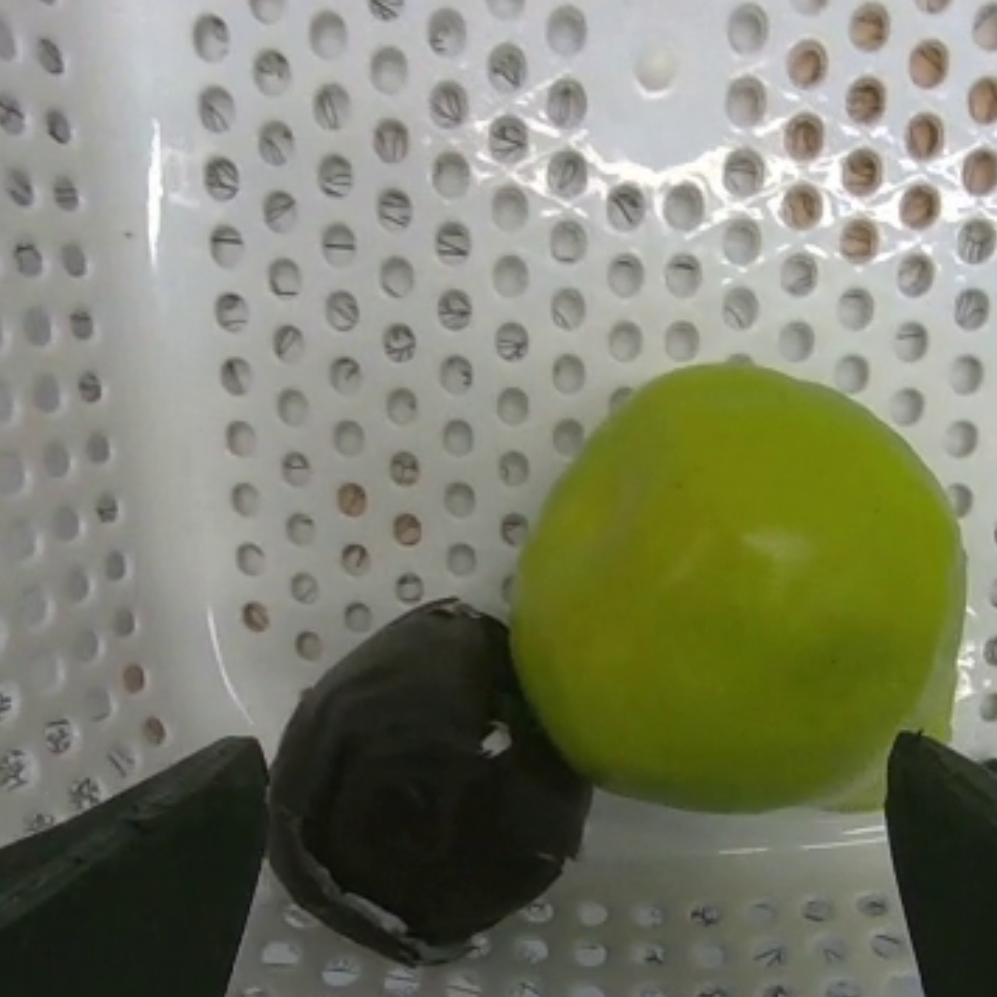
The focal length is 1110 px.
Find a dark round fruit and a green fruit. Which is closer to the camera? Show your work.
Dark round fruit: pixel (431, 810), depth ≈ 17.5 cm
Green fruit: pixel (737, 619), depth ≈ 15.3 cm
Depths: 15.3 < 17.5
Closer to the camera: green fruit
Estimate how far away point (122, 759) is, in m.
0.207
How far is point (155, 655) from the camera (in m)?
0.217
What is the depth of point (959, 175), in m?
0.197
